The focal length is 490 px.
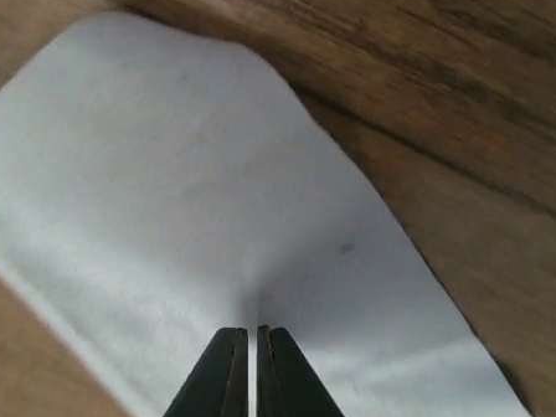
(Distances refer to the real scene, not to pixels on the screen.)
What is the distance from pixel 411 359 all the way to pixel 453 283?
0.020 meters

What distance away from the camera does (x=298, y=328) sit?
99mm

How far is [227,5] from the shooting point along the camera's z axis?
6.9 cm

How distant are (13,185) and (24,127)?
0.013 metres

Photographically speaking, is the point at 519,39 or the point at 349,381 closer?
the point at 519,39

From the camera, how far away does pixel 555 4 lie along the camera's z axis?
64 mm

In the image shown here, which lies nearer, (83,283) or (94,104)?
(94,104)

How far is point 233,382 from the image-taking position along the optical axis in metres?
0.075

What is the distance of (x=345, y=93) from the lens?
74 millimetres

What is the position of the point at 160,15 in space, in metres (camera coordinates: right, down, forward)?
(-0.018, -0.029, 0.070)

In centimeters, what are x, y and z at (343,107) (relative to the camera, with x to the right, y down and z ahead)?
(1.0, -1.6, 7.5)

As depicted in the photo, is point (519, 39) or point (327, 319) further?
point (327, 319)

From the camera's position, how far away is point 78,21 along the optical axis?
0.236 ft

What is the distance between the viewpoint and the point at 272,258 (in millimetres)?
91

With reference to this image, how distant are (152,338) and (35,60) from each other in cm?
6.3

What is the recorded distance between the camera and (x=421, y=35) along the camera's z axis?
0.068m

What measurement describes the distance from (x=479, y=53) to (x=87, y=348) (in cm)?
10.1

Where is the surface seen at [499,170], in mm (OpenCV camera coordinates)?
(35, -6, 78)

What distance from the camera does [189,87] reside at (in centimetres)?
7.5

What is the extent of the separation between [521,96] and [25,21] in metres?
0.077
